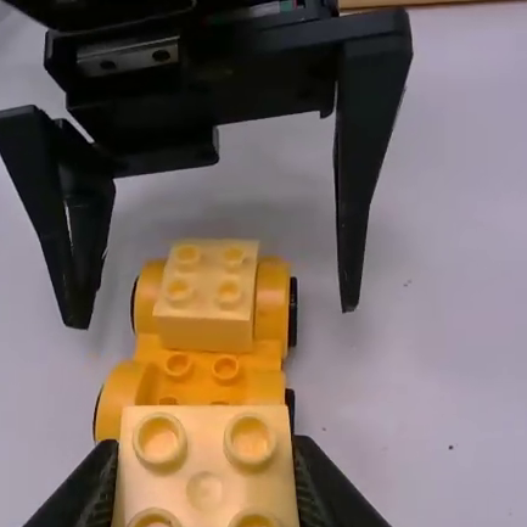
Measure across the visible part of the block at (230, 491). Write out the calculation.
True span ≈ 3.1 cm
Edges: (117, 491), (293, 491)
Span in the image = 293 − 117 = 176 px
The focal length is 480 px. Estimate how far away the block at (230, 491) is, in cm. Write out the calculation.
Depth = focal length × true span / span in the image = 480 × 3.1 / 176 = 8.5 cm
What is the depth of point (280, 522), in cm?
7.9
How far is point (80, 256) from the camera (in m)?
0.187
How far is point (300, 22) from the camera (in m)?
0.147
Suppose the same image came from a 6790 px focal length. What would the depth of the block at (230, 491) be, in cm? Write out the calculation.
Depth = focal length × true span / span in the image = 6790 × 3.1 / 176 = 119.6 cm
